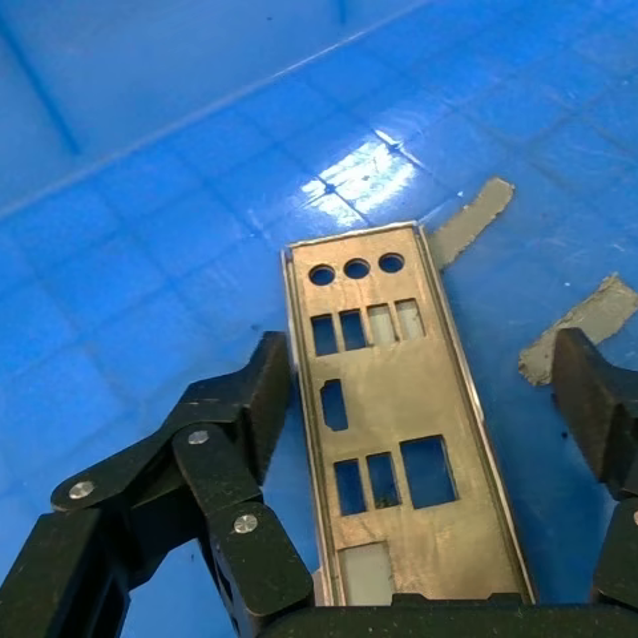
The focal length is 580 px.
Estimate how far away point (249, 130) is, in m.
0.217
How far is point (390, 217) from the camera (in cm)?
19.2
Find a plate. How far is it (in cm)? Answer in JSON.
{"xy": [403, 398], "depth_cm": 15.8}
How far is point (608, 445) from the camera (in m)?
0.122
